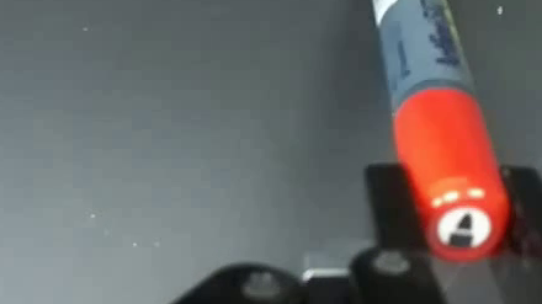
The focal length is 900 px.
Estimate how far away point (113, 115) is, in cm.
26.0
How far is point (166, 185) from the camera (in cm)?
25.2
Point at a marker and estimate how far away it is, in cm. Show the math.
Position in the image: (440, 123)
Edge pixels: (393, 113), (472, 89)
Size in pixels = √((472 - 393)² + (113 - 89)²) = 83 px
Actual size ≈ 1.7 cm
Depth = focal length × actual size / size in pixels = 900 × 1.7 / 83 = 18.4 cm
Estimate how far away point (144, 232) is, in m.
0.25
